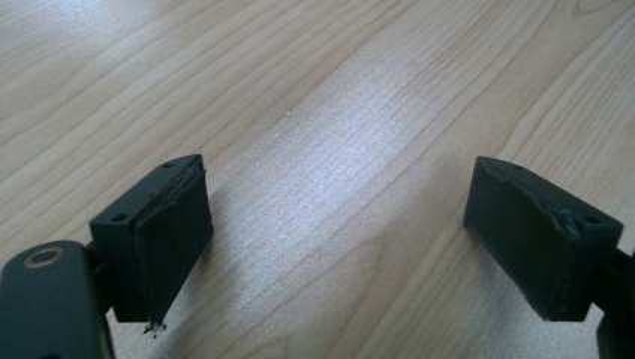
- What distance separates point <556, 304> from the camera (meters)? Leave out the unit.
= 0.066
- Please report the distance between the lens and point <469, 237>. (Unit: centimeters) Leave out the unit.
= 10.2
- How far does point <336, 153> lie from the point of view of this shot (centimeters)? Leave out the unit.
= 11.3
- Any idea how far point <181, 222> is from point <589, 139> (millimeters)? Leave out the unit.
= 140
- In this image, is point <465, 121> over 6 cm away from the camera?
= yes
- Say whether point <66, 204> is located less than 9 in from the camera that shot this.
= yes
